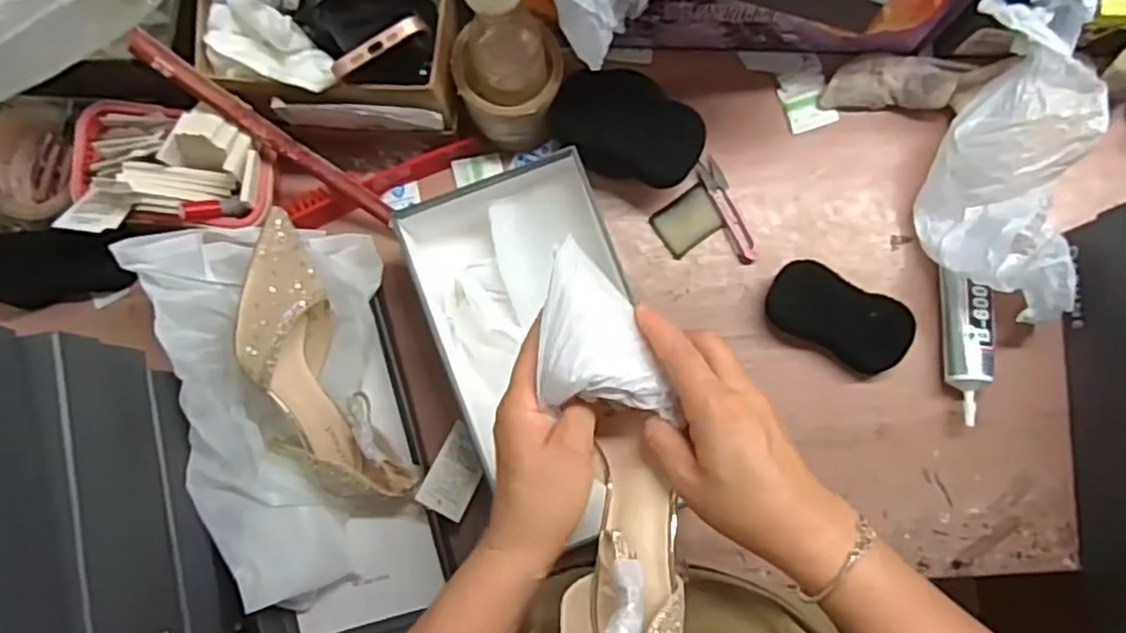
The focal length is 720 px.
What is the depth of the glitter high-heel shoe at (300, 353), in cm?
58.7
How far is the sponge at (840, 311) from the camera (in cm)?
63.0
